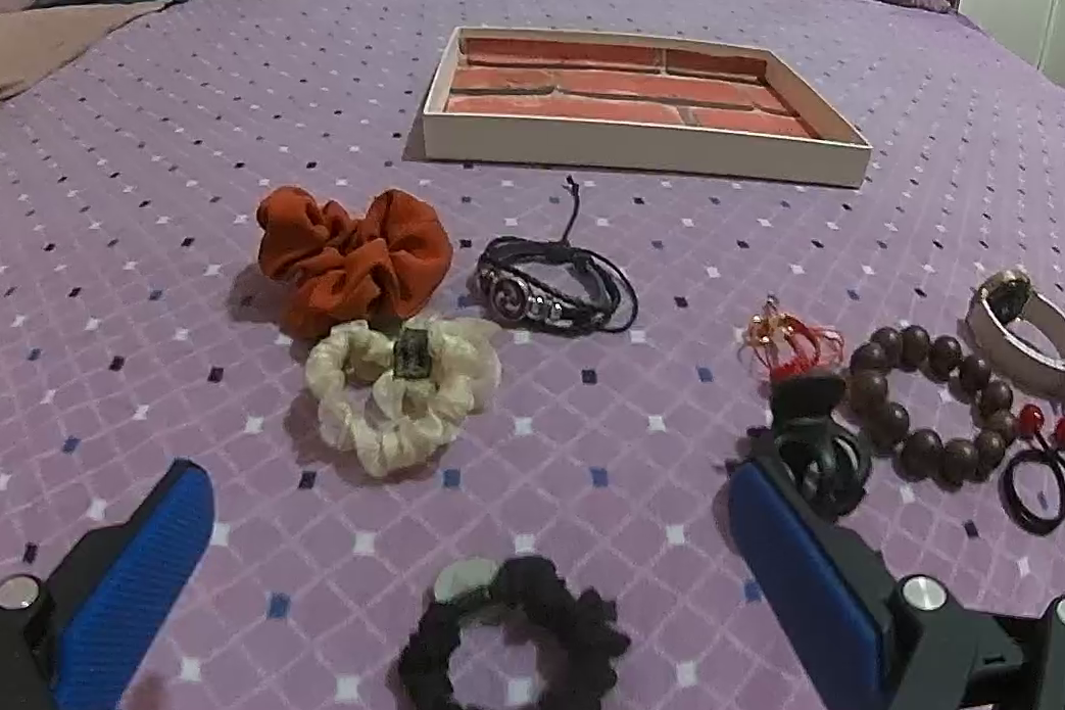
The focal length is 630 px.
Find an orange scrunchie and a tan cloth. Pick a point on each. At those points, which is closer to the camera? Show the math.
Orange scrunchie: at (372, 267), depth ≈ 25.0 cm
Tan cloth: at (8, 55), depth ≈ 69.4 cm
Depths: 25.0 < 69.4
Closer: orange scrunchie
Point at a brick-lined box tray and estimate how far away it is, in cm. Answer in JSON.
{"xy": [514, 96], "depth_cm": 52.9}
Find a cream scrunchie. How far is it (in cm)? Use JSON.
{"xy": [423, 415], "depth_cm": 22.2}
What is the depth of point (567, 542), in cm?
19.9
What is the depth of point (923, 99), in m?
0.60
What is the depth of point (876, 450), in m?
0.22
